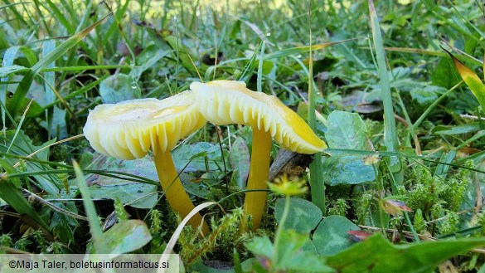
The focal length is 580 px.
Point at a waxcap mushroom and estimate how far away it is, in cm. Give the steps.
Location: (263, 127)
Endpoints: (226, 80), (261, 218)
Size in pixels = √((261 − 226)² + (218 − 80)²) = 142 px
Actual size ≈ 4.5 cm
Distance = focal length × actual size / size in pixels = 580 × 4.5 / 142 = 18.4 cm
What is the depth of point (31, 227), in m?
0.20
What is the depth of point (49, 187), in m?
0.21
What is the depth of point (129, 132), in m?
0.18
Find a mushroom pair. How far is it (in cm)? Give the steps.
Location: (190, 117)
Endpoints: (84, 130), (326, 145)
Size in pixels = √((326 − 84)² + (145 − 130)²) = 242 px
Actual size ≈ 7.7 cm
Distance = focal length × actual size / size in pixels = 580 × 7.7 / 242 = 18.5 cm
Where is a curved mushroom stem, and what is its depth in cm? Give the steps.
Location: (258, 177)
Endpoints: (253, 228), (263, 130)
Size in pixels = √((263 − 253)² + (228 − 130)²) = 99 px
Actual size ≈ 3.3 cm
Distance = focal length × actual size / size in pixels = 580 × 3.3 / 99 = 19.3 cm
